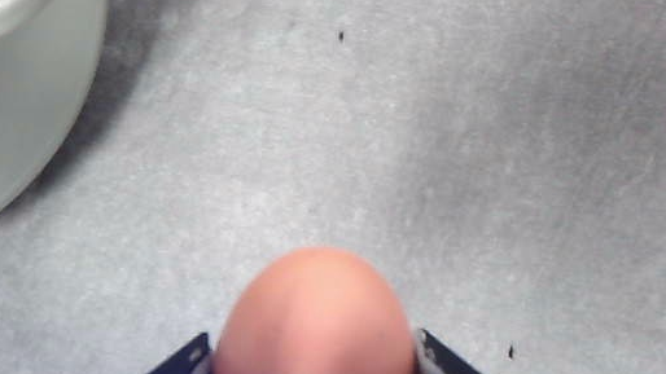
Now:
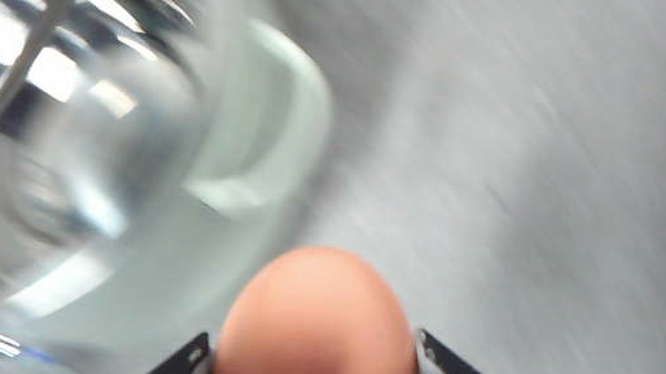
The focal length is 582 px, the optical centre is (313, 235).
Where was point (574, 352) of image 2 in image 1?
[428, 199]
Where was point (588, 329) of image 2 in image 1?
[441, 173]
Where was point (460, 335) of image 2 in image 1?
[310, 198]
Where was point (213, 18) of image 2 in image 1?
out of view
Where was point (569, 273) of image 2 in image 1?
[419, 115]
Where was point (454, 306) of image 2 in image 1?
[300, 166]
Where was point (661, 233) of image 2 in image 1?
[510, 60]
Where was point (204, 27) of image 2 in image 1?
out of view
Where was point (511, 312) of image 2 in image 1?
[361, 165]
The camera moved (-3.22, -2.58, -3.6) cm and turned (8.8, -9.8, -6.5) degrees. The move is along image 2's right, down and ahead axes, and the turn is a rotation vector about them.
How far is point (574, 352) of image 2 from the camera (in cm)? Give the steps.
In image 1: (428, 199)
Lens distortion: small
Without the rotation = (428, 199) rotated by (-8.8, 9.8, 6.5) degrees = (535, 309)
Disparity in y = 309 - 352 = -43 px
Pixels from centre = 309 - 235 = 74 px
Depth = (focal length * move down - pixels from centre * move ahead) / disparity = (582 * (-2.58) - 74 * (-3.6)) / (-43) = (-1501.56 - (-266.4)) / (-43) = -1235.16 / (-43) = 28.7 cm
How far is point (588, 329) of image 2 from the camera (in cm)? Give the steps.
In image 1: (441, 173)
Lens distortion: small
Without the rotation = (441, 173) rotated by (-8.8, 9.8, 6.5) degrees = (551, 283)
Disparity in y = 283 - 329 = -46 px
Pixels from centre = 283 - 235 = 48 px
Depth = (focal length * move down - pixels from centre * move ahead) / disparity = (582 * (-2.58) - 48 * (-3.6)) / (-46) = (-1501.56 - (-172.8)) / (-46) = -1328.76 / (-46) = 28.9 cm
